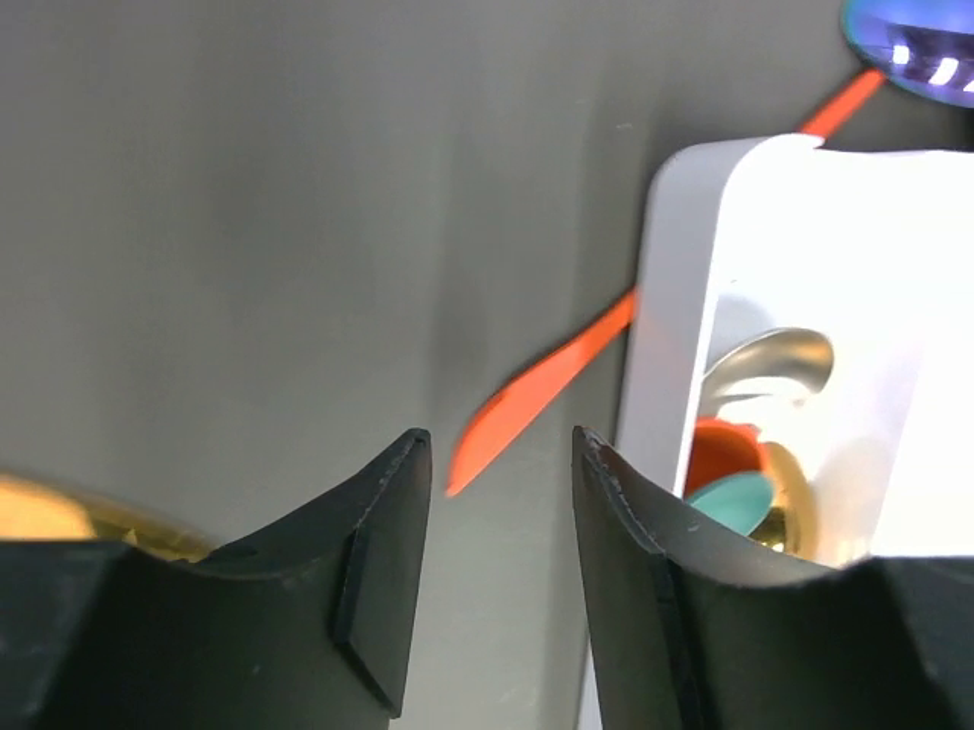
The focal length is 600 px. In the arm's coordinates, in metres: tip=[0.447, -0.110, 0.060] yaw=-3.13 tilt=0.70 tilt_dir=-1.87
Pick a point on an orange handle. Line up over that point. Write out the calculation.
Orange handle: pixel (525, 396)
Spot straight below the gripper: (470, 405)
Error right in the picture ≈ 0.017 m
Error up in the picture ≈ 0.002 m
Picture right, in the arm's axes = (cos(yaw), sin(yaw)) = (cos(-3.13), sin(-3.13)) = (-1.000, -0.012)
Picture up, in the arm's axes = (-sin(yaw), cos(yaw)) = (0.012, -1.000)
Move = error right * picture right + error up * picture up = 0.017 * (-1.000, -0.012) + 0.002 * (0.012, -1.000) = (-0.017, -0.002) m
Target = tip + move = (0.447, -0.110) + (-0.017, -0.002) = (0.430, -0.112) m
Length of the move = sqrt((-0.017)^2 + (-0.002)^2) = 0.017 m
Lined up before the move (within 0.02 m)? 0.017 < 0.02, so yes
